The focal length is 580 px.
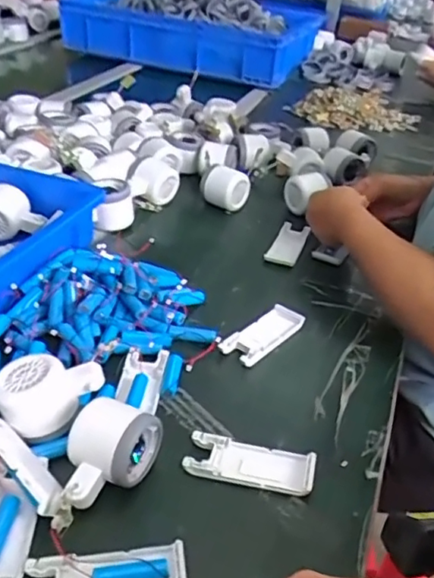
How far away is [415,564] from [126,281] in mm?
424

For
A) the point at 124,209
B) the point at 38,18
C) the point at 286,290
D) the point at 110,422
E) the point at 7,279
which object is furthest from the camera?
the point at 38,18

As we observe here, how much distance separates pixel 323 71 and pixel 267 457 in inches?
55.60

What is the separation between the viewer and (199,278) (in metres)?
0.737

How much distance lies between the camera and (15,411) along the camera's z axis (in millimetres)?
462

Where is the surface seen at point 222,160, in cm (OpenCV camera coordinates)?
(1.0, -21.1, 96.8)

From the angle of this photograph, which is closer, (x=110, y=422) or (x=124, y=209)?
(x=110, y=422)

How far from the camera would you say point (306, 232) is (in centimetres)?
80.7

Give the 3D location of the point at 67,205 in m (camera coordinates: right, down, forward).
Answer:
(-0.190, -0.106, 0.761)

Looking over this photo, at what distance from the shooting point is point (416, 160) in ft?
3.711

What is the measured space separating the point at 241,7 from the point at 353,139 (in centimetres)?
83.9

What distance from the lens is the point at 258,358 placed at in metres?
0.585

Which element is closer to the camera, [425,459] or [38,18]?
[425,459]

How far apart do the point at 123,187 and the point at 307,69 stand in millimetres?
1055

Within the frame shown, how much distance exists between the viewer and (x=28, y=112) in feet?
3.486

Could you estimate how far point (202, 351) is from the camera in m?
0.594

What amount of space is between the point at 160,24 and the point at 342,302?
43.51 inches

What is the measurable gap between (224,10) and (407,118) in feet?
2.096

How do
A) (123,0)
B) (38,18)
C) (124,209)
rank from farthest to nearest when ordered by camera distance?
(38,18), (123,0), (124,209)

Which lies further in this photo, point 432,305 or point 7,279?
point 7,279

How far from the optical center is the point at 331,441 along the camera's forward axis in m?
0.508

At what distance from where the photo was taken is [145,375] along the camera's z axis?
0.543m

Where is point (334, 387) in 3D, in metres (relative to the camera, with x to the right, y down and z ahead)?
(0.118, 0.099, 0.569)
